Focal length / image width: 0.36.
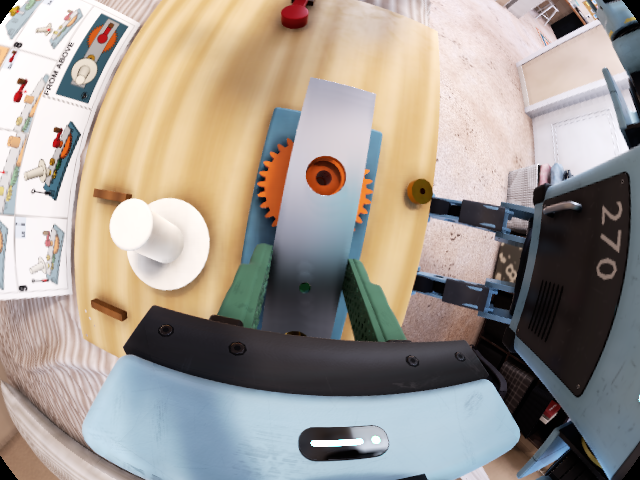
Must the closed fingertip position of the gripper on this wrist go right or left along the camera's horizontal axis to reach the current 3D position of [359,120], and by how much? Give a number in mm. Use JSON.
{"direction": "right", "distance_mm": 34}

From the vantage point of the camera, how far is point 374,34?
0.210m

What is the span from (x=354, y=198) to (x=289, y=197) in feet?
0.134

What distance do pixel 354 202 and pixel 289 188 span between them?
0.042 m

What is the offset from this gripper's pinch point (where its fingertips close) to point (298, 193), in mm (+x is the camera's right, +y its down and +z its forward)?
(-5, -45, -11)

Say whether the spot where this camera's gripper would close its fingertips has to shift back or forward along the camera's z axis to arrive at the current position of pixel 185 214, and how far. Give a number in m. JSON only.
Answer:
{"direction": "forward", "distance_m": 0.034}

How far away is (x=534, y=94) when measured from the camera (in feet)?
3.450

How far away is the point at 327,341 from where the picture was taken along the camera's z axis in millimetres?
63

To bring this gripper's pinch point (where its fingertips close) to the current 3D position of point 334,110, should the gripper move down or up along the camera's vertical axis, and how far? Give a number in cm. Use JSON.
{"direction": "up", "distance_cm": 10.2}

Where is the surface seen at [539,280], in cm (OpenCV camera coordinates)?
(38.7, 7.1, 27.5)

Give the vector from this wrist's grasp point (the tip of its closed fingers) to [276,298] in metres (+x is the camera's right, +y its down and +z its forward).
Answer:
(-0.020, 0.021, -0.007)

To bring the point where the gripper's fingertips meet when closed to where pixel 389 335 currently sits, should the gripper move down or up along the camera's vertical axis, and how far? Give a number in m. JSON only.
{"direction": "down", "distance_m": 0.023}

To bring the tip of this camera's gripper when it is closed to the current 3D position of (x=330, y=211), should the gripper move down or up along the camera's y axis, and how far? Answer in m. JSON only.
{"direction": "up", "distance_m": 0.034}

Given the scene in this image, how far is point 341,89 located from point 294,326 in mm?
165

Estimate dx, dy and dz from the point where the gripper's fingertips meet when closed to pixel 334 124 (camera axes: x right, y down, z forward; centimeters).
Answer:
(1.7, -9.2, -1.3)

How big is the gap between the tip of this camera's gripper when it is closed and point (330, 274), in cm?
1.6

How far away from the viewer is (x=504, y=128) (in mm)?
1171

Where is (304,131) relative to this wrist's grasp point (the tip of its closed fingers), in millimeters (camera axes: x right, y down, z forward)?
(-2, -86, -14)

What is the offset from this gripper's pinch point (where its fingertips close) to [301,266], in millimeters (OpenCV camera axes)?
(-4, 0, -7)

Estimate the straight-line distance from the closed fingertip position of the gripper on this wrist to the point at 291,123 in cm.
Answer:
13.7
